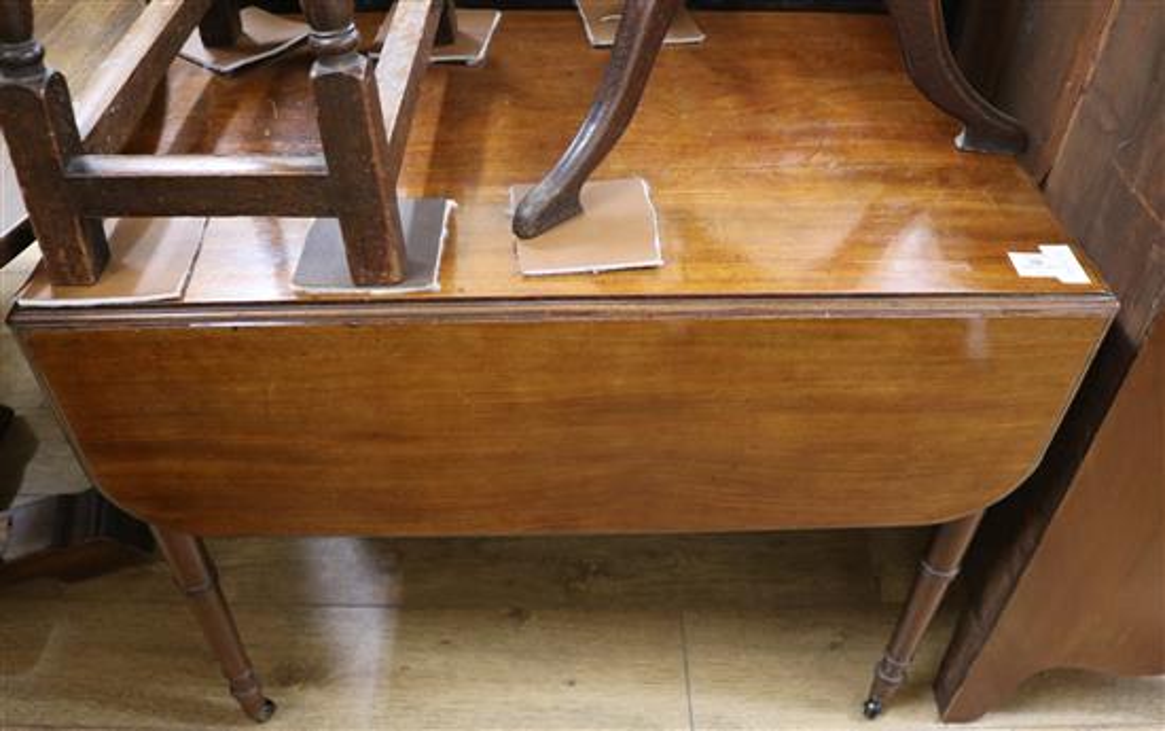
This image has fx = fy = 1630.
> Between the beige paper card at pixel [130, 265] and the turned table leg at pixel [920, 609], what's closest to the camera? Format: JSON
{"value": "beige paper card"}
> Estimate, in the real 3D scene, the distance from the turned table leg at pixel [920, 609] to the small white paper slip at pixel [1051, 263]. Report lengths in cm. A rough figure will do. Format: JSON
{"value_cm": 48}
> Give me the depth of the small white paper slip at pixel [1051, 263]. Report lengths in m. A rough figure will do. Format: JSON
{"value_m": 1.45}
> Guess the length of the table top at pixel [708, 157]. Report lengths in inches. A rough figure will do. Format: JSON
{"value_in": 34}
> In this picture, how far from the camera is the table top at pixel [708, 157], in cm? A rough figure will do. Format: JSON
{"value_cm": 158}
